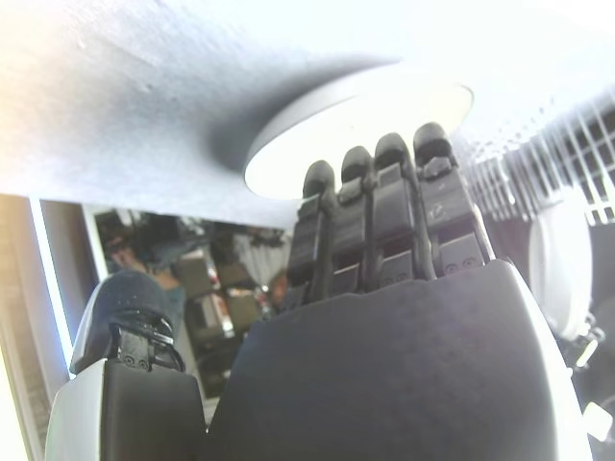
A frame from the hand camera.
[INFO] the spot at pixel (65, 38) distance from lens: 115 mm
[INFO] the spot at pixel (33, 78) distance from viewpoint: 127 mm
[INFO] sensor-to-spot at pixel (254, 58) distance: 161 mm
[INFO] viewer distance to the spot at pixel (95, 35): 118 mm
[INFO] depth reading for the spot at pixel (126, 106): 165 mm
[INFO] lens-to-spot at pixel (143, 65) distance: 142 mm
